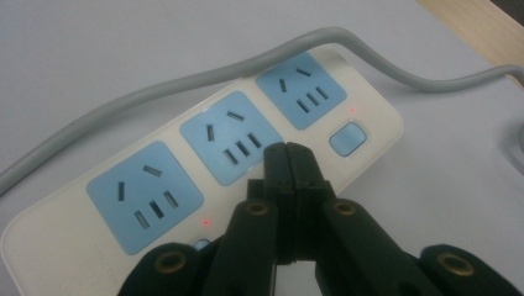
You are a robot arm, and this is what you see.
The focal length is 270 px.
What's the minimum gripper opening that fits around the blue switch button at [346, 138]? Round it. 1 cm
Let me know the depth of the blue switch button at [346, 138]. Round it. 12 cm
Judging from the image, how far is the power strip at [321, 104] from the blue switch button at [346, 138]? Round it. 2 cm
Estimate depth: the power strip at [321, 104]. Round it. 13 cm
